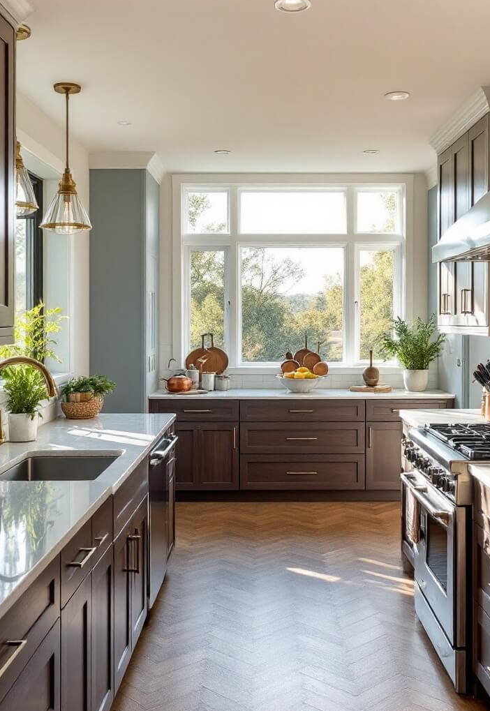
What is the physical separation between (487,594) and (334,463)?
3181mm

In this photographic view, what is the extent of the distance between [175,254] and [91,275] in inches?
42.6

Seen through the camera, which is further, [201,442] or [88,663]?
[201,442]

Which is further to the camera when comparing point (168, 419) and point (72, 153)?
point (72, 153)

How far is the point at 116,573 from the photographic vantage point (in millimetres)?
2742

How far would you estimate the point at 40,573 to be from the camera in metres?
1.75

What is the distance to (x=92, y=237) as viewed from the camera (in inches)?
222

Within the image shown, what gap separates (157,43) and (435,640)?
2.93 metres

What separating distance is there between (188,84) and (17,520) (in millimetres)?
2756

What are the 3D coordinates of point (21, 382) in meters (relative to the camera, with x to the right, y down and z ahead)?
(-1.04, 0.12, 3.47)

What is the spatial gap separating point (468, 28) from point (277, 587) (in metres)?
2.93

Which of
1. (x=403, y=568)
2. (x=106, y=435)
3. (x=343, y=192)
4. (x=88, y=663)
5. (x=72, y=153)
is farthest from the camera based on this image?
(x=343, y=192)

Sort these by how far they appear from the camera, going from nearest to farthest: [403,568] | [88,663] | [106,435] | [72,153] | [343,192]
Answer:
1. [88,663]
2. [106,435]
3. [403,568]
4. [72,153]
5. [343,192]

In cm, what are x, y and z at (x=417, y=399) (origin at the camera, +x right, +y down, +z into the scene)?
(136, 35, 585)

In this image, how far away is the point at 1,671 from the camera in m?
1.43

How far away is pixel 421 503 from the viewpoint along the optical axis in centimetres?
352

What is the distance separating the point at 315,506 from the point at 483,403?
80.7 inches

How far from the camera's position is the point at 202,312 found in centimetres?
664

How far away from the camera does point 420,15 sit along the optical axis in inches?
120

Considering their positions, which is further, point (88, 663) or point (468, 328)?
point (468, 328)

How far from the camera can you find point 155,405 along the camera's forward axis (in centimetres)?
591

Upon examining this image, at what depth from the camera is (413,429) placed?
13.1 feet

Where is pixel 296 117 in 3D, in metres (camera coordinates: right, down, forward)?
(0.32, -1.50, 4.67)
